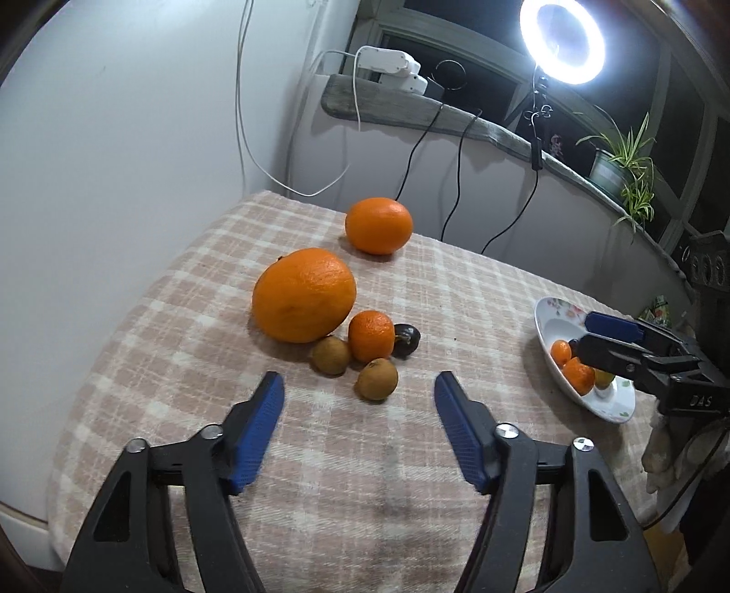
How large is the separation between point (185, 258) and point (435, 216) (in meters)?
0.47

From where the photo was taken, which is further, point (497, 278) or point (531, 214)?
point (531, 214)

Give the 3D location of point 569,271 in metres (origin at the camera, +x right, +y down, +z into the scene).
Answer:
(0.539, -0.083, 0.575)

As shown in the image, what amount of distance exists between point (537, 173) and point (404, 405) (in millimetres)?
536

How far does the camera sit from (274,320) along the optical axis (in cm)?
16.5

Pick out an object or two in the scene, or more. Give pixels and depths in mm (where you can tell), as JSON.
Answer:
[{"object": "small mandarin", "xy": [372, 335], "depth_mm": 184}, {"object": "checked tablecloth", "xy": [411, 296], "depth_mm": 271}, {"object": "lit ring light", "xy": [563, 41]}, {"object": "big orange", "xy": [303, 294], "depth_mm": 161}, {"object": "dark round fruit", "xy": [405, 339], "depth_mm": 208}, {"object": "small brown fruit", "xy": [378, 378], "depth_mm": 169}]

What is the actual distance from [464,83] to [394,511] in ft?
5.04

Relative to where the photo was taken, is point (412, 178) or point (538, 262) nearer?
point (412, 178)

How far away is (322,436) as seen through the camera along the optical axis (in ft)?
0.49

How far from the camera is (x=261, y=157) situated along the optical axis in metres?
0.37

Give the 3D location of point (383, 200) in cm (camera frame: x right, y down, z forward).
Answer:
(2.5, -11.0, 28.5)

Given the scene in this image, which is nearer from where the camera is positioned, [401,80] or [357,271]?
[357,271]

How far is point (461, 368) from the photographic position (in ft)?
0.71

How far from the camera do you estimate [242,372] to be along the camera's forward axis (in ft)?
0.54

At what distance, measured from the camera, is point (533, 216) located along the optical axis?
0.51 meters

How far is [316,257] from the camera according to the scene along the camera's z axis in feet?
0.58

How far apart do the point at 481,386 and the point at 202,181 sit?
0.32 meters

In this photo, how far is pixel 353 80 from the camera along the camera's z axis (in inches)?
14.66
